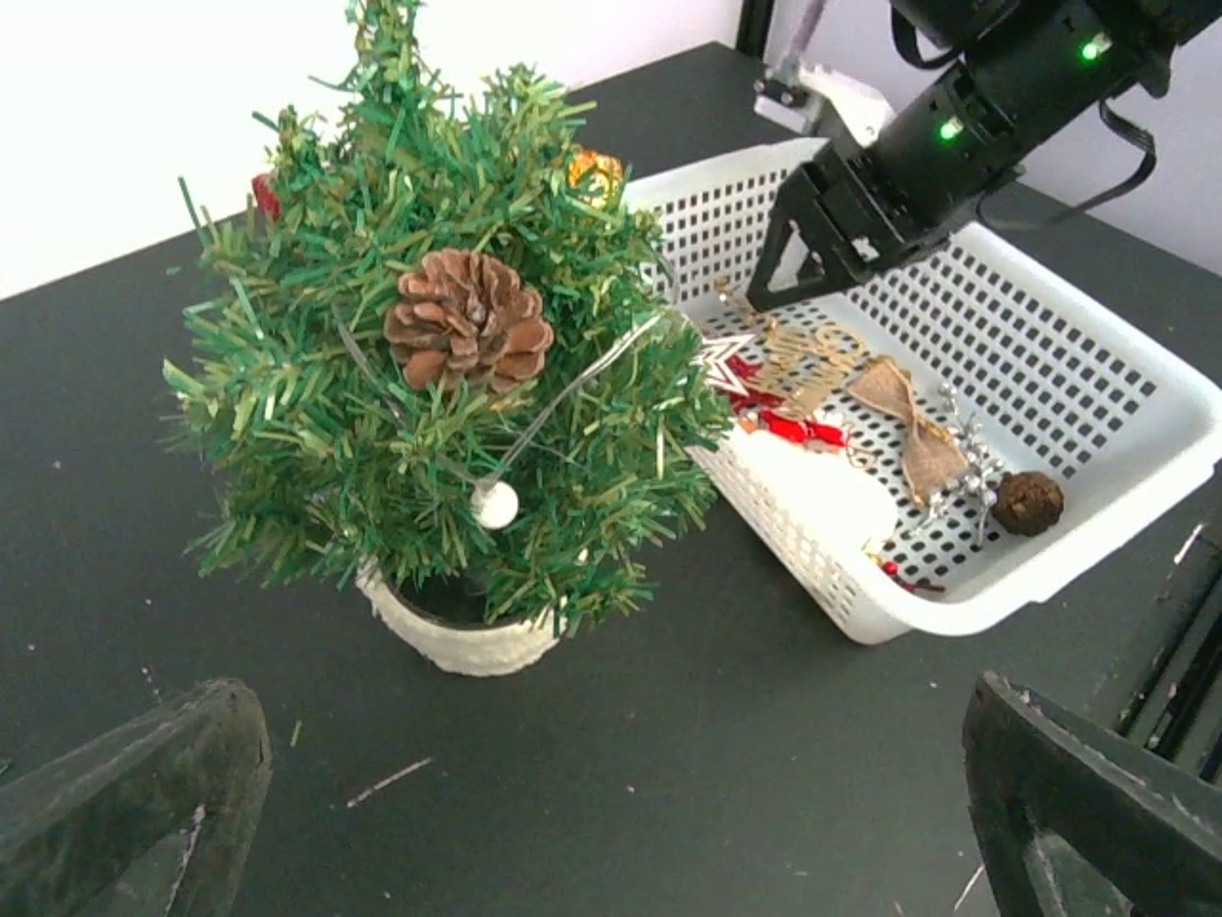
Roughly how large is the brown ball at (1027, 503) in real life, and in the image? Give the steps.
Real size ~ 3.7 cm
Edge pixels: (1027, 472), (1027, 535)
Size in the image = 535 - 472 = 63 px
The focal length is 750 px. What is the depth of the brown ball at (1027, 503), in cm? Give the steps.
Depth = focal length * real size / size in the image = 750 * 3.7 / 63 = 44.0 cm
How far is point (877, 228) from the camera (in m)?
0.364
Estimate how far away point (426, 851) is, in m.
0.337
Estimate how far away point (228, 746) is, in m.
0.086
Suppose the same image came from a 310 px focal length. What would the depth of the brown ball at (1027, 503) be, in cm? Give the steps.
Depth = focal length * real size / size in the image = 310 * 3.7 / 63 = 18.2 cm
